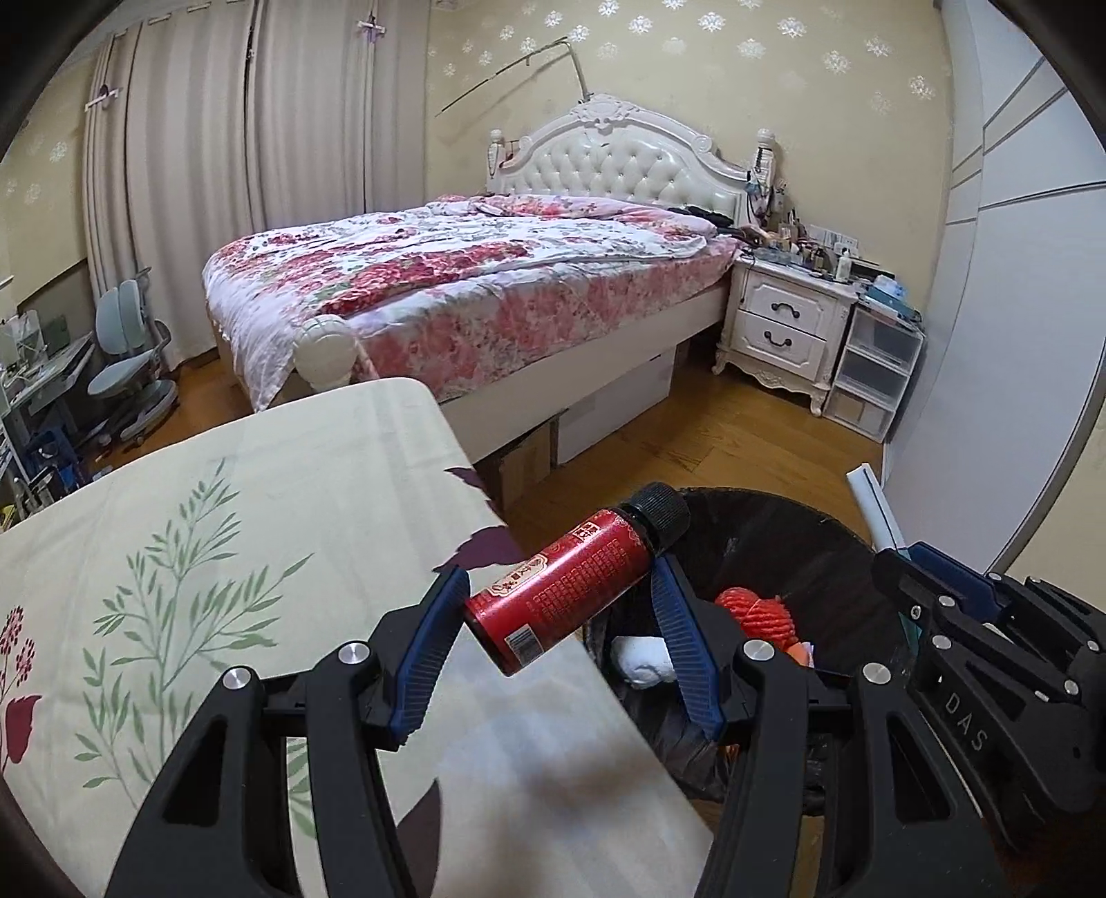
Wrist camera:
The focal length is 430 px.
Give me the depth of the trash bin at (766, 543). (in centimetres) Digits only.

34.6

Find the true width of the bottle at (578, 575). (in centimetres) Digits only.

2.2

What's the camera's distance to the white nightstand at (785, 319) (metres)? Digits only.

1.464

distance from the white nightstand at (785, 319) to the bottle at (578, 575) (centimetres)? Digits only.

175.5

